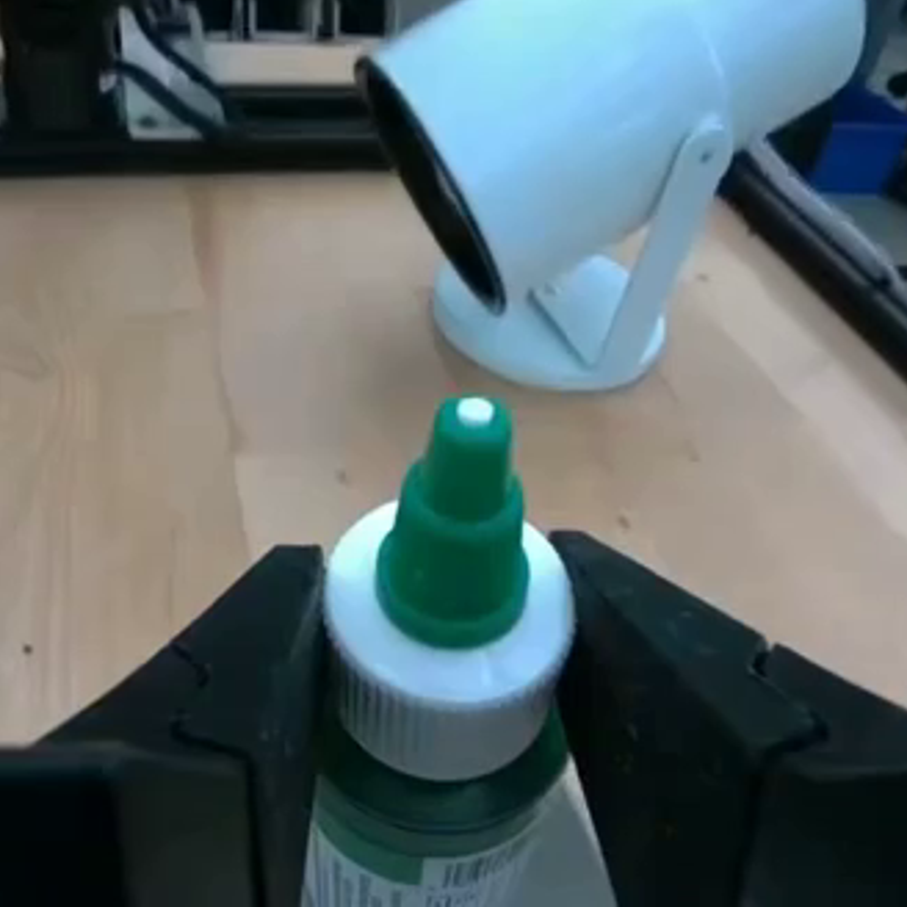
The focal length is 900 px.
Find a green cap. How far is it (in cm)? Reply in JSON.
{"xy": [452, 573], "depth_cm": 8.1}
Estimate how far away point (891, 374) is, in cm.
40.2
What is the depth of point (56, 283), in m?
0.385
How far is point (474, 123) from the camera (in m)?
0.282
